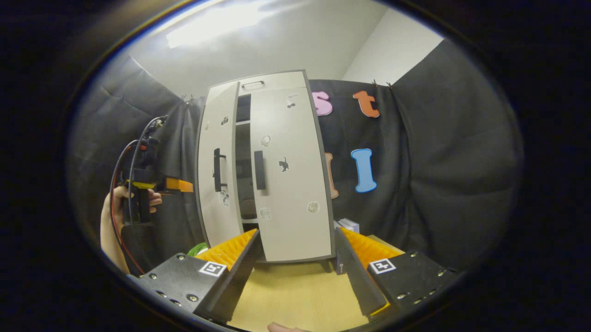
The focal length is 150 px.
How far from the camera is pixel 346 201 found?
874 millimetres

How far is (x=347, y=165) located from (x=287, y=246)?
0.663m

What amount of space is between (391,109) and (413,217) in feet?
3.234

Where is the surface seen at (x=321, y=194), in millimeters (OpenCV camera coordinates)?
(77, 87, 444)

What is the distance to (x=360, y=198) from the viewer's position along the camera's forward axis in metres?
0.876

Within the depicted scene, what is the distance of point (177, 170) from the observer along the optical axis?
2.345 ft

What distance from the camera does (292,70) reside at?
63.5 centimetres

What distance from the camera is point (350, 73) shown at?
5.360 feet

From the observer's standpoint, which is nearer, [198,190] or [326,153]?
[198,190]

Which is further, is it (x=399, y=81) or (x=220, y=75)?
(x=220, y=75)

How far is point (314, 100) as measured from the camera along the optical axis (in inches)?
36.20

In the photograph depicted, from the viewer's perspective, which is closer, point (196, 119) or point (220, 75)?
point (196, 119)

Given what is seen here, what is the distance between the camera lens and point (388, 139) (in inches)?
35.27

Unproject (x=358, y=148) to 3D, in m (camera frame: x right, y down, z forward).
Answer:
(0.399, -0.155, 0.892)

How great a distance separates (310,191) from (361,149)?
2.066 ft

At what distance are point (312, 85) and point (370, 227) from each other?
1.245 metres

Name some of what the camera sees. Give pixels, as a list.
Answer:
- small white box (348, 226)
- white shoe cabinet (277, 87)
- wooden tabletop (295, 295)

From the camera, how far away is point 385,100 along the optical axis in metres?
0.927
